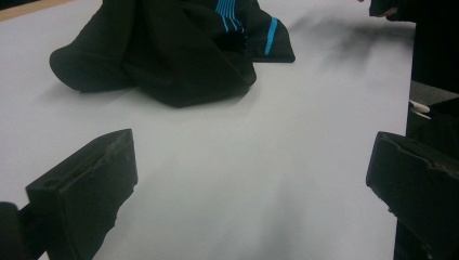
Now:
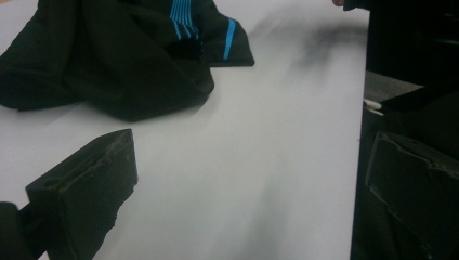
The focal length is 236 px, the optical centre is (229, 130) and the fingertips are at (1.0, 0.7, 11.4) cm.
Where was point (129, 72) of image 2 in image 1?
[179, 60]
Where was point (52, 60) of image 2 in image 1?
[113, 46]
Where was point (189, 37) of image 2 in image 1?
[236, 29]
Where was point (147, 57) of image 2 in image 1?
[197, 47]
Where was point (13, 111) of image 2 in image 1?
[76, 92]
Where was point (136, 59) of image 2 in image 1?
[187, 48]
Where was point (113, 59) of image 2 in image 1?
[166, 47]
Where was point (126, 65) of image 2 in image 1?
[177, 53]
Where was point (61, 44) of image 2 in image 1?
[122, 33]
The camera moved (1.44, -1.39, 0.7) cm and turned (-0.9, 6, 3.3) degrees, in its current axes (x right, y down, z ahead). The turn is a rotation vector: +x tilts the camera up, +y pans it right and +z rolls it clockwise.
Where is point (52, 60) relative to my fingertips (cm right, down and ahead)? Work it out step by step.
Same point in image 1: (113, 46)
Lens distortion: small
With the camera's turn undone = (113, 46) rotated by (0.9, -6, -3.3) degrees = (75, 45)
Parallax in x = 75 - 52 = 23 px
Pixels from centre = 75 - 229 = -154 px
Depth = (focal length * move right - pixels from centre * move ahead) / parallax = (236 * 1.44 - (-154) * 0.7) / 23 = (339.84 - (-107.8)) / 23 = 447.64 / 23 = 19.5 cm
Right of the camera ~ -14.8 cm
Down from the camera ~ -5.9 cm
From the fingertips = (right, down, depth) - fingertips = (-14.8, -5.9, 19.5) - (1.0, 0.7, 11.4) = (-15.8, -6.6, 8.1) cm
Is that point where the fingertips would close? no
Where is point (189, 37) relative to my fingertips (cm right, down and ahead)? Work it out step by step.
Same point in image 1: (236, 29)
Lens distortion: small
With the camera's turn undone = (236, 29) rotated by (0.9, -6, -3.3) degrees = (205, 25)
Parallax in x = 205 - 189 = 16 px
Pixels from centre = 205 - 229 = -24 px
Depth = (focal length * move right - pixels from centre * move ahead) / parallax = (236 * 1.44 - (-24) * 0.7) / 16 = (339.84 - (-16.8)) / 16 = 356.64 / 16 = 22.3 cm
Right of the camera = (x - centre x) * depth / focal length = (189 - 229) * 22.3 / 236 = -3.8 cm
Down from the camera = (y - centre y) * depth / focal length = (37 - 130) * 22.3 / 236 = -8.8 cm
From the fingertips = (right, down, depth) - fingertips = (-3.8, -8.8, 22.3) - (1.0, 0.7, 11.4) = (-4.8, -9.5, 10.9) cm
Is that point where the fingertips would close? no
